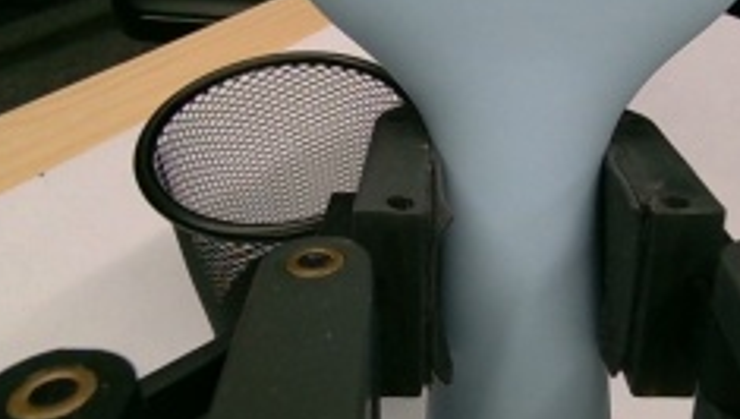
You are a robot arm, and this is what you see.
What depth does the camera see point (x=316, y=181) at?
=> 0.282 metres
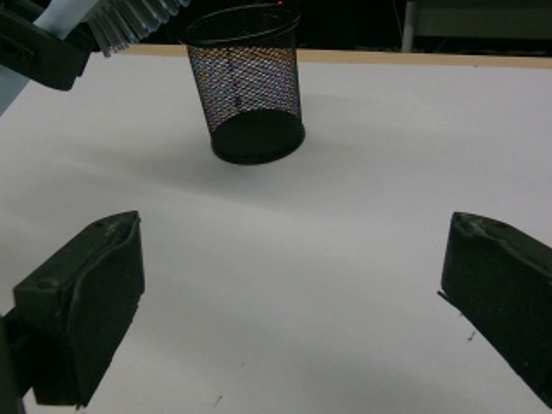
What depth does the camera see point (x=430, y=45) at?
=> 1.672 metres
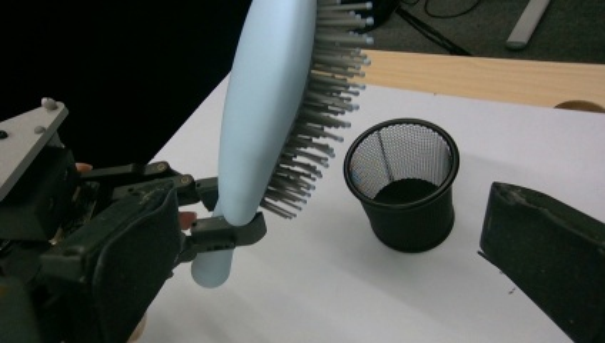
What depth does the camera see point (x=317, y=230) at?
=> 0.352 metres
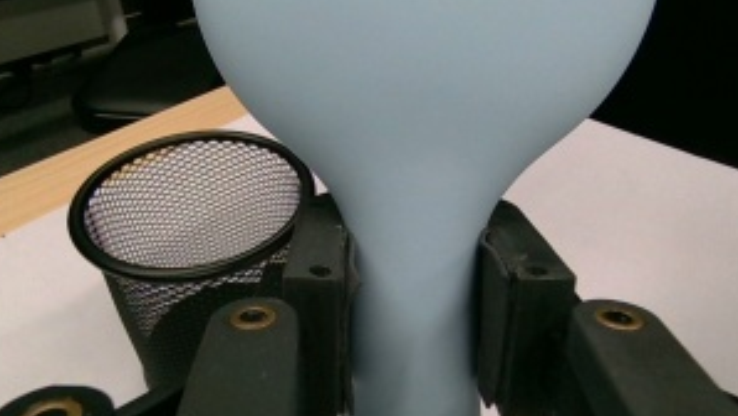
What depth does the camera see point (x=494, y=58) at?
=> 0.082 metres
